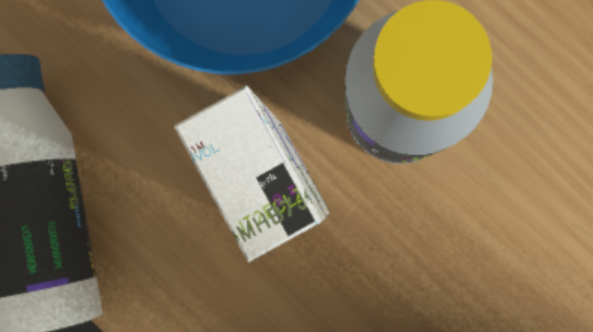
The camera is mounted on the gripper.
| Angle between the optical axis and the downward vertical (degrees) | 4 deg |
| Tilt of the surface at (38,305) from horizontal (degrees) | 20 deg |
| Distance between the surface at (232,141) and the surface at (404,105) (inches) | 1.9 inches |
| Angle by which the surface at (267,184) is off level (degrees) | 0 deg |
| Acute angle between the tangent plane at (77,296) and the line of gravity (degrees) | 30 deg |
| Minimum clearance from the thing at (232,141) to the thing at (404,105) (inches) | 0.9 inches |
